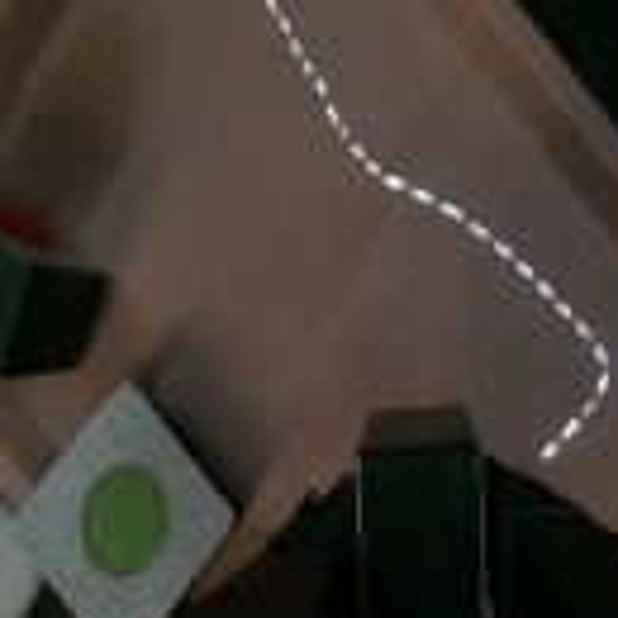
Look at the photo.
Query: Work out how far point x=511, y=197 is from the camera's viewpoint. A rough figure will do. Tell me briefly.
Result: Measured from the camera, point x=511, y=197 is 22 centimetres away.
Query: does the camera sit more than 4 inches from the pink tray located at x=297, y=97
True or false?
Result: true
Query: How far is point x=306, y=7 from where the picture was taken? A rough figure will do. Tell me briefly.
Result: From the lens, point x=306, y=7 is about 23 centimetres away.
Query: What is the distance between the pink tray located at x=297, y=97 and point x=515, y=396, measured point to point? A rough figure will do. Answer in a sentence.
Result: The segment joining the pink tray located at x=297, y=97 and point x=515, y=396 has a length of 10 centimetres.
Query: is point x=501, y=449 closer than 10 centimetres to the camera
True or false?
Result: false
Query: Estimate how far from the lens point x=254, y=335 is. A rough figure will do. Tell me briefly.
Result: Along the camera's viewing axis, point x=254, y=335 is 23 centimetres out.
